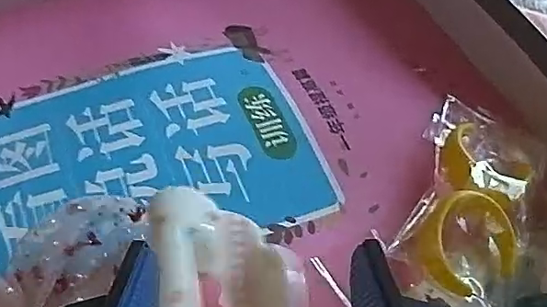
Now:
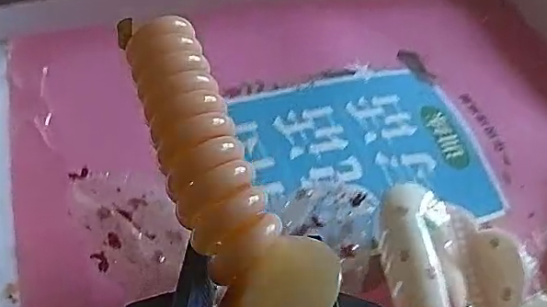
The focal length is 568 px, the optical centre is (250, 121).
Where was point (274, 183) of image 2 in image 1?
[55, 190]
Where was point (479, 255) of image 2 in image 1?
[257, 274]
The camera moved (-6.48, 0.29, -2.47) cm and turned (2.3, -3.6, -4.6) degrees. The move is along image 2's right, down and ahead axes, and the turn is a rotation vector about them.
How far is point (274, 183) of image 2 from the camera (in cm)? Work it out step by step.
Match in image 1: (55, 190)
Lens distortion: too large to triangulate
Estimated depth ≈ 21.1 cm
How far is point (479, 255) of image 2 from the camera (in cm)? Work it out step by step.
Match in image 1: (257, 274)
Lens distortion: too large to triangulate
Estimated depth ≈ 16.5 cm
